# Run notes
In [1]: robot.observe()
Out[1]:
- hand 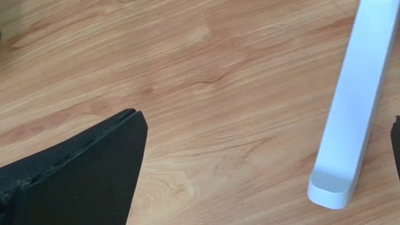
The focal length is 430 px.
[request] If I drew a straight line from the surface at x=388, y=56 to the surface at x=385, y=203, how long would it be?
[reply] The distance is about 10.5 cm.
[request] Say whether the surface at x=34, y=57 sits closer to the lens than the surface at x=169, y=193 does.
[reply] No.
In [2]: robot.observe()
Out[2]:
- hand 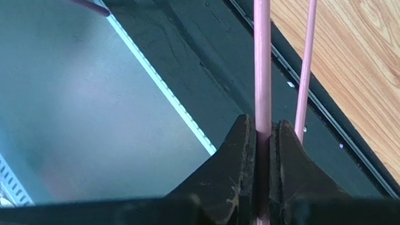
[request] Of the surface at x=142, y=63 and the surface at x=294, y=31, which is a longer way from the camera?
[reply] It's the surface at x=142, y=63.
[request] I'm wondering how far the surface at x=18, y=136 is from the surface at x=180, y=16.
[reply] That's roughly 36.0 cm.
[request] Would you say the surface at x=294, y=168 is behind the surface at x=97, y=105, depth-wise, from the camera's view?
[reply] No.
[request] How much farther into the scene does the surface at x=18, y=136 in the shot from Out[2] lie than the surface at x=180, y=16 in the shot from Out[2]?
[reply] The gap is 23.5 cm.
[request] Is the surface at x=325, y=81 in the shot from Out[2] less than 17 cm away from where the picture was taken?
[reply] No.
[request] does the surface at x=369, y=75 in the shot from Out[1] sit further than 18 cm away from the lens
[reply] Yes.
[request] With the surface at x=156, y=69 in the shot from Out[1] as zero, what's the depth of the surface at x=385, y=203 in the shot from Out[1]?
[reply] -9.5 cm, approximately.
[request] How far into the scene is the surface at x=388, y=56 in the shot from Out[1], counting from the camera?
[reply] I'd say 29.5 cm.
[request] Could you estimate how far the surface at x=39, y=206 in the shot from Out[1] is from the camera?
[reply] About 9.3 cm.
